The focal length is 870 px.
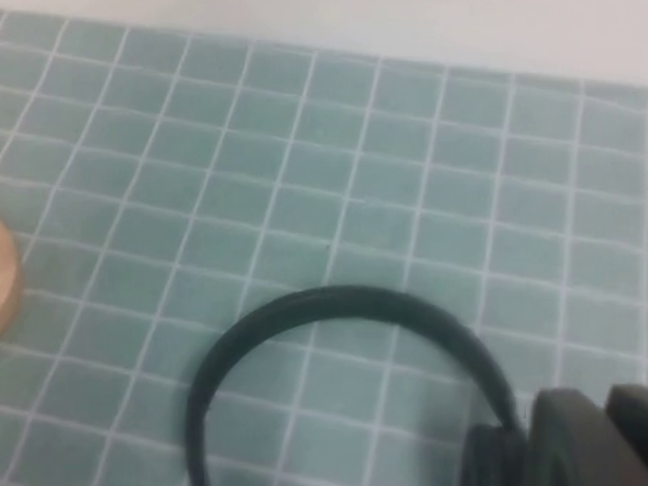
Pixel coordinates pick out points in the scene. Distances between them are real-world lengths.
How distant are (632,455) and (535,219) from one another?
51.4cm

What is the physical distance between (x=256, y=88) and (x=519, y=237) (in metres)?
0.224

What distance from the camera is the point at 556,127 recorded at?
2.129ft

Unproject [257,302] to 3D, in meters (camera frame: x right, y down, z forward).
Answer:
(-0.041, 0.038, 0.543)

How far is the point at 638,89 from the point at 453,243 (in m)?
0.209

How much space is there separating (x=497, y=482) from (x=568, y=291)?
0.597 ft

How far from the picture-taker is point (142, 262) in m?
0.556

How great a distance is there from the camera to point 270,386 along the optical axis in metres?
0.508

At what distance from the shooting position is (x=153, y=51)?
0.678 m

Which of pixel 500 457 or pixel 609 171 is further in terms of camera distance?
pixel 609 171

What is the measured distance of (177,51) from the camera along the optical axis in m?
0.680

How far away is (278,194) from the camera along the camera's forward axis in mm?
598

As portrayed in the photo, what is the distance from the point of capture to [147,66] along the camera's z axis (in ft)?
2.187

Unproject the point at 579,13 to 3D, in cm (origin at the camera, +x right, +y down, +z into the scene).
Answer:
(17.5, -15.8, 62.8)

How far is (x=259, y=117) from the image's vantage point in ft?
2.105

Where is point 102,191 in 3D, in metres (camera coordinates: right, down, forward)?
(-0.152, -0.035, 0.590)

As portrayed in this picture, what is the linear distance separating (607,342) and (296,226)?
207mm

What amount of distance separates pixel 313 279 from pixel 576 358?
0.166 meters

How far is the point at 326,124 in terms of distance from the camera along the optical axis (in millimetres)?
640

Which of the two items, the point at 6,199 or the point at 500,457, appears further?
the point at 6,199
